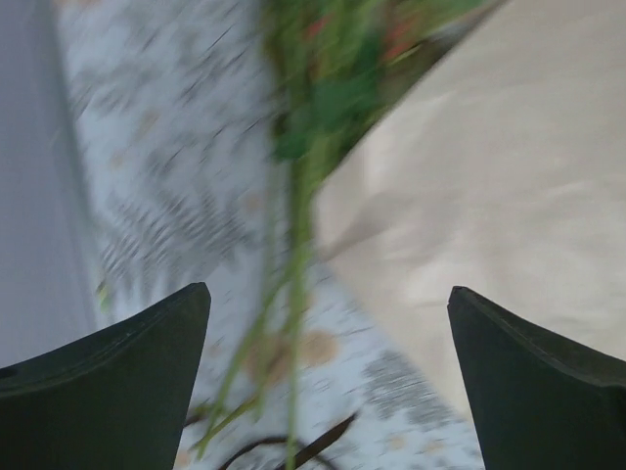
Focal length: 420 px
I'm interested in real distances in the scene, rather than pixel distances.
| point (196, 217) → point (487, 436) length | 10.2 inches |
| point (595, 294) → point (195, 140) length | 12.0 inches |
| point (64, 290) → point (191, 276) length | 4.4 inches |
